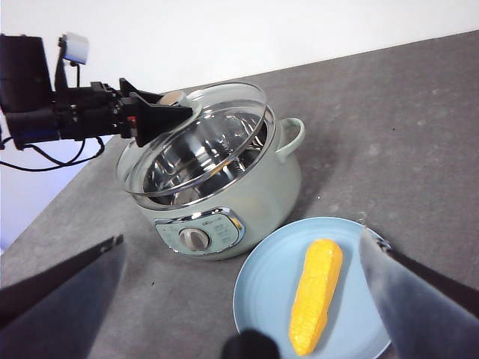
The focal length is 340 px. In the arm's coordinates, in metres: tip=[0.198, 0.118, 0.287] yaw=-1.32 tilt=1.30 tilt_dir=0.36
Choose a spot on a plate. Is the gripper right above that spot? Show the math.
Plate: pixel (258, 300)
Where the gripper would land: below the image
Gap right in the image ≈ -0.083 m
Gap up in the image ≈ 0.153 m
Image right, in the arm's axes = (cos(yaw), sin(yaw)) = (cos(-1.32), sin(-1.32)) = (0.248, -0.969)
Image up, in the arm's axes = (-sin(yaw), cos(yaw)) = (0.969, 0.248)
Move = gap right × image right + gap up × image up = -0.083 × (0.248, -0.969) + 0.153 × (0.969, 0.248) = (0.128, 0.118) m
New position = tip + move = (0.198, 0.118) + (0.128, 0.118) = (0.326, 0.236) m
Distance to move = √(0.128² + 0.118²) = 0.174 m
Lined up (within 0.02 m)? 0.174 ≥ 0.02, so no
